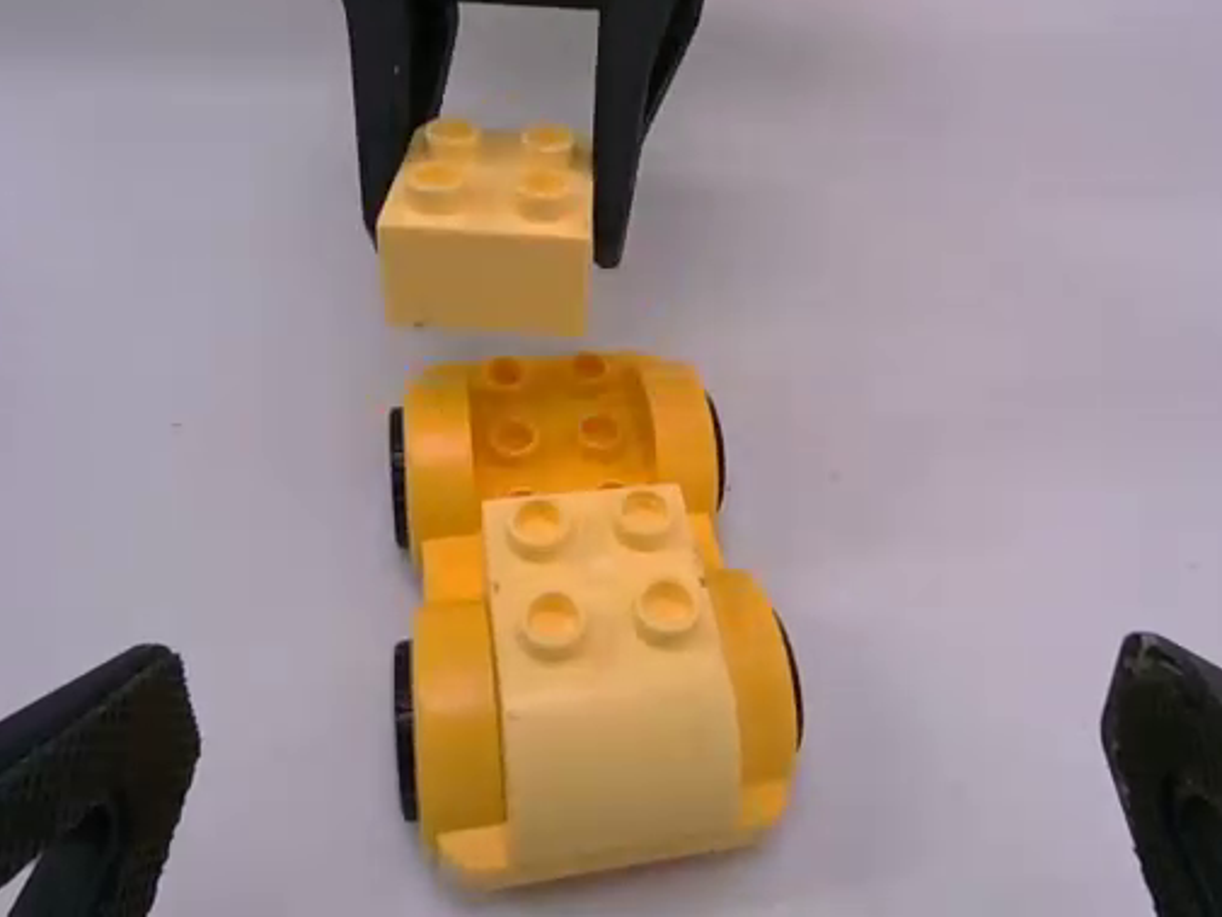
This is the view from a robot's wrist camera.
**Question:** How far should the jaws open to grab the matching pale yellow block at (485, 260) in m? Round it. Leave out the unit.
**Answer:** 0.03

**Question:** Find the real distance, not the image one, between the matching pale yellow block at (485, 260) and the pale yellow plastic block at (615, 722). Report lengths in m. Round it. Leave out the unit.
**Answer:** 0.07

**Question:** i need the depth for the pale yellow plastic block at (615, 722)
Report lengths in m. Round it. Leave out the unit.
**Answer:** 0.13

